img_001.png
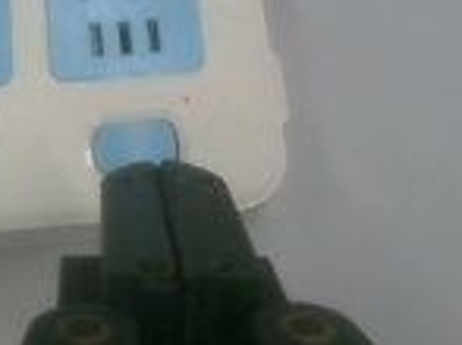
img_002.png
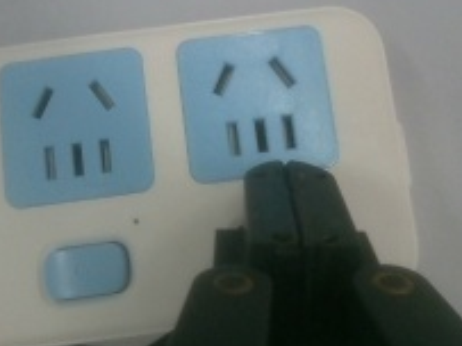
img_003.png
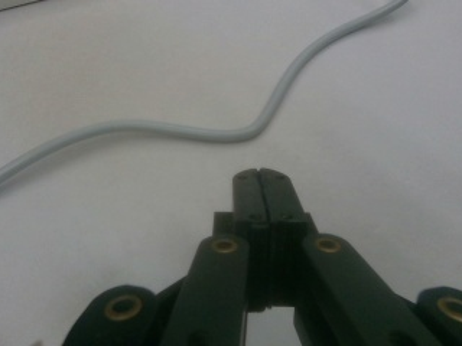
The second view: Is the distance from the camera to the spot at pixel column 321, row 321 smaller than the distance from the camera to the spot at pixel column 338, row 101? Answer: Yes.
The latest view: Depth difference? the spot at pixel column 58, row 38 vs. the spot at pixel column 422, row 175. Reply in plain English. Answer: Seen from the camera, the spot at pixel column 58, row 38 lies further off than the spot at pixel column 422, row 175 by about 6 cm.
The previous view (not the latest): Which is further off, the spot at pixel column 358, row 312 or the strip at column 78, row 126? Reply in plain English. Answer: From the camera's viewpoint, the farther of the spot at pixel column 358, row 312 and the strip at column 78, row 126 is the strip at column 78, row 126.
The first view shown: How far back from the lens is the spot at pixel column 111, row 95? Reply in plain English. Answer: In camera coordinates, the spot at pixel column 111, row 95 has a depth of 15 cm.
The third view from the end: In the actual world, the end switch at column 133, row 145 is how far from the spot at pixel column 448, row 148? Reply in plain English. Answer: The spot at pixel column 448, row 148 lies at a distance from the end switch at column 133, row 145 of about 9 cm.
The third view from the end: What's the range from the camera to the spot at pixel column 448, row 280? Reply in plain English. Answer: The distance between the camera and the spot at pixel column 448, row 280 comes out to 18 cm.
